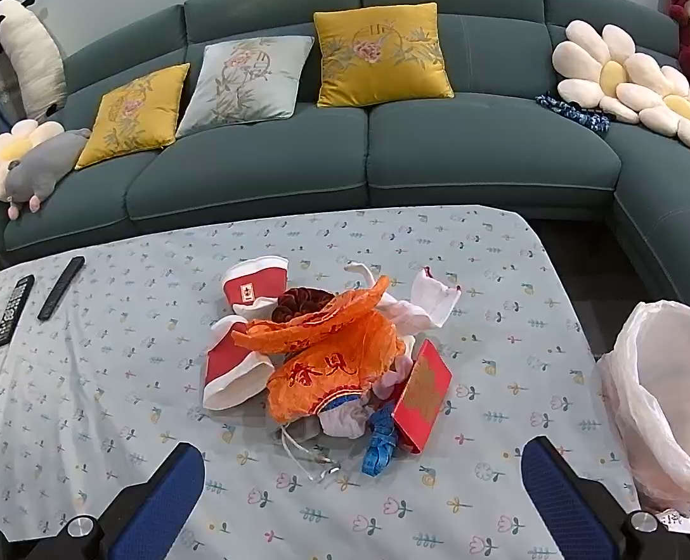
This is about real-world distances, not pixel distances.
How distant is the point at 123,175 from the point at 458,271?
108.7 centimetres

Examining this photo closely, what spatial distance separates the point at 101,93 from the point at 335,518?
1846 mm

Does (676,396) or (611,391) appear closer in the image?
(611,391)

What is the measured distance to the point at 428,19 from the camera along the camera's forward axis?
110.1 cm

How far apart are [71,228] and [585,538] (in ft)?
4.522

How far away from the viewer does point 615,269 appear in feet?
3.475

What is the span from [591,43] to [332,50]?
3.124 feet

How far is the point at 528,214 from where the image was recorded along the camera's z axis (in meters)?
0.977

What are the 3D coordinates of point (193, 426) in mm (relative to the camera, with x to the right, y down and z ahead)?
(-158, 147, 360)

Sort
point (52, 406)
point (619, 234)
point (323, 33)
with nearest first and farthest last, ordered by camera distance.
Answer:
point (52, 406)
point (619, 234)
point (323, 33)

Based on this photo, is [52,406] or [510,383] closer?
[510,383]

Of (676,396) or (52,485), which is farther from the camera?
(676,396)

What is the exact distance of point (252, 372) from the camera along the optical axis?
0.351 m

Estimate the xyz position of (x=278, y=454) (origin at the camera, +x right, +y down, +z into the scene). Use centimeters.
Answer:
(-6.2, 15.8, 32.8)

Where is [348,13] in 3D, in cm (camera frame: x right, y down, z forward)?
(0.2, -93.5, 113.1)

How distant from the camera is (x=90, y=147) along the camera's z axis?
1176 millimetres

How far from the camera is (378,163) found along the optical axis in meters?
0.930

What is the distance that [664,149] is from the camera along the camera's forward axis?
823mm

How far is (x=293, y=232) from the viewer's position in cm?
59.1

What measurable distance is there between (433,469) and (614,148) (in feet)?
3.515

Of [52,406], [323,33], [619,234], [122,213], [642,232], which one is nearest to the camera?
[52,406]

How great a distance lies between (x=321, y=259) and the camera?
1.752 feet

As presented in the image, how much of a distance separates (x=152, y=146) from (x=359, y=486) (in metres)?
1.291
